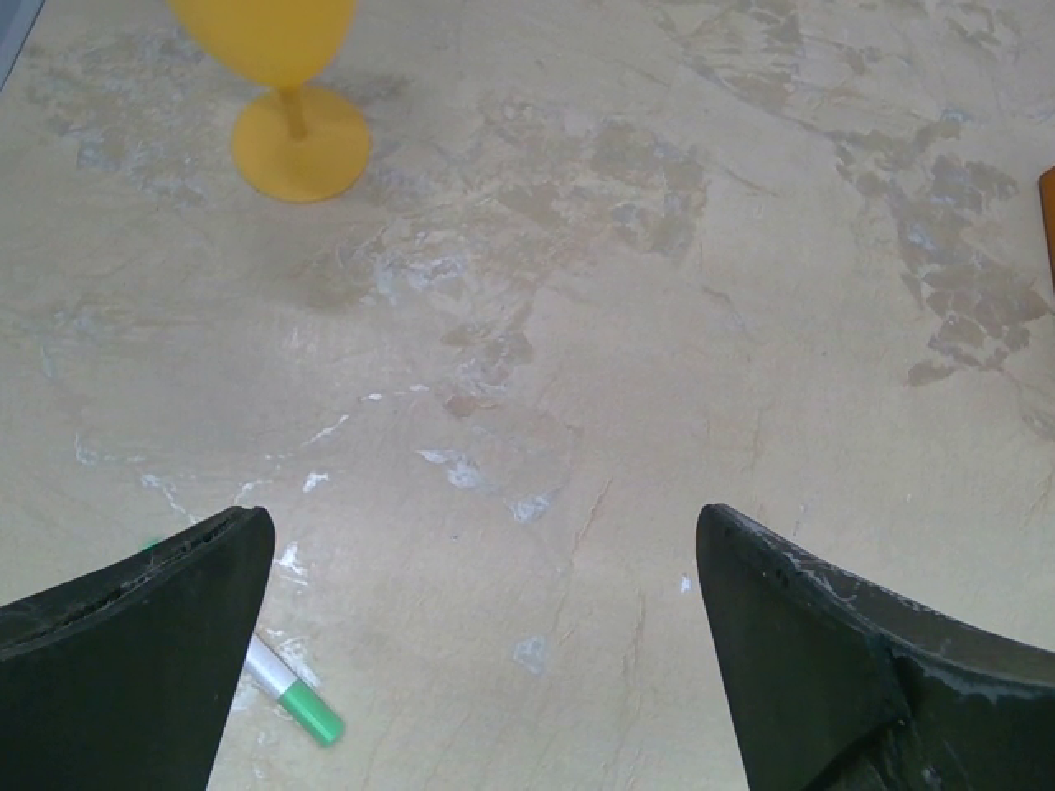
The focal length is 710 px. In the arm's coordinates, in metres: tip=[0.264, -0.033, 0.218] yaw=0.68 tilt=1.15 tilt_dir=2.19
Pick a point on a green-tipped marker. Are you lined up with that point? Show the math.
Green-tipped marker: pixel (267, 668)
Spot straight below the gripper: (440, 587)
Error right in the picture ≈ -0.076 m
Error up in the picture ≈ -0.036 m
Picture right, in the arm's axes = (cos(yaw), sin(yaw)) = (cos(0.68), sin(0.68)) = (0.778, 0.629)
Picture up, in the arm's axes = (-sin(yaw), cos(yaw)) = (-0.629, 0.778)
Move = error right × picture right + error up × picture up = -0.076 × (0.778, 0.629) + (-0.036) × (-0.629, 0.778) = (-0.036, -0.076) m
Target = tip + move = (0.264, -0.033) + (-0.036, -0.076) = (0.228, -0.109) m
Length of the move = √((-0.036)² + (-0.076)²) = 0.084 m
Lined up (within 0.02 m)? 0.084 ≥ 0.02, so no
